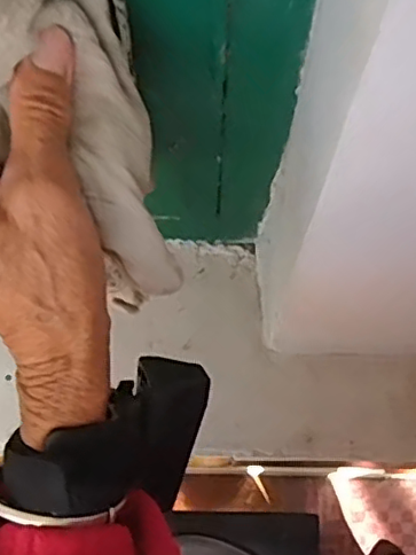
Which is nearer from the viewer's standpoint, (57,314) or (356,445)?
(57,314)

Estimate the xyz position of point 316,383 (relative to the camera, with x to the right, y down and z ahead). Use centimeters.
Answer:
(7.7, 7.6, 47.5)

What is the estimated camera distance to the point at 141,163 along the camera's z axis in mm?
268

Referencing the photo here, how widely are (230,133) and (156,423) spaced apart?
0.545ft

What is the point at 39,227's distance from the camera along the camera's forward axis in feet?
0.79

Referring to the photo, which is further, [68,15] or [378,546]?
[378,546]

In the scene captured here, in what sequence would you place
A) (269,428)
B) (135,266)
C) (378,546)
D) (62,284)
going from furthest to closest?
(378,546) > (269,428) > (135,266) > (62,284)

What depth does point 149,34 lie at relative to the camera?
30.9 cm

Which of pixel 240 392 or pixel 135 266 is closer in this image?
pixel 135 266

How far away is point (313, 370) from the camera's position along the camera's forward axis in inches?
18.77

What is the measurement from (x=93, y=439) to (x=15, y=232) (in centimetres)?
8.6

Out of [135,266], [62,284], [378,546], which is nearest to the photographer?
[62,284]

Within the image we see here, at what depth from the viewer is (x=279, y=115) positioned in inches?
14.13

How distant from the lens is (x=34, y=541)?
0.25 m

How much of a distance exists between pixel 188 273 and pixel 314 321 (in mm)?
111

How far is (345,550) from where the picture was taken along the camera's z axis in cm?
123.7

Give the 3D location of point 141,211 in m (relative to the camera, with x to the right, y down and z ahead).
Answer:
(-0.025, -0.024, 0.267)

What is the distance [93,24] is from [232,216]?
22.1 cm

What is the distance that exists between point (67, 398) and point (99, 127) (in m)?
0.10

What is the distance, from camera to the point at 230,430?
1.508 ft

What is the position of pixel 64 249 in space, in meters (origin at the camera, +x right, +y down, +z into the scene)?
(-0.050, -0.009, 0.243)

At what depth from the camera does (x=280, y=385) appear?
47.3 cm

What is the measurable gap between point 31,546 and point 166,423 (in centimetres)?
8.2
